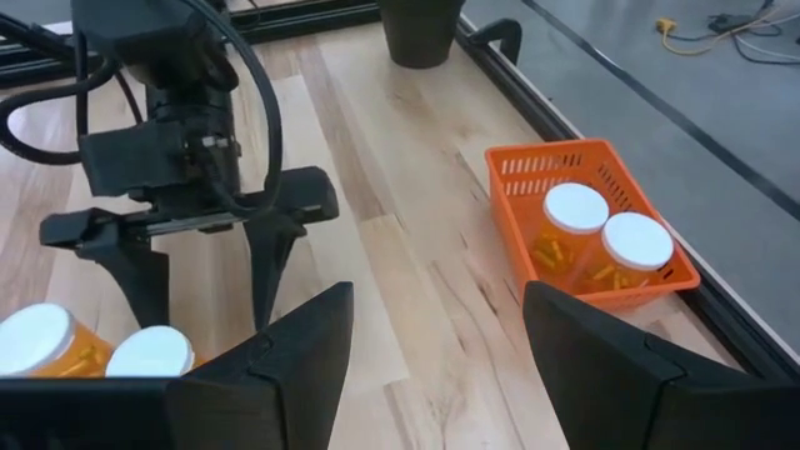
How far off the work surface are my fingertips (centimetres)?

19.5

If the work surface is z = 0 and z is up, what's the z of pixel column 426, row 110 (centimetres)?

0.0

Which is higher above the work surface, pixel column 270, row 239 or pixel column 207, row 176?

pixel column 207, row 176

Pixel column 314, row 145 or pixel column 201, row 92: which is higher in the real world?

pixel column 201, row 92

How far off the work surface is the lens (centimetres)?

29.3

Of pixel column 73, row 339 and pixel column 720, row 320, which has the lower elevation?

pixel column 720, row 320

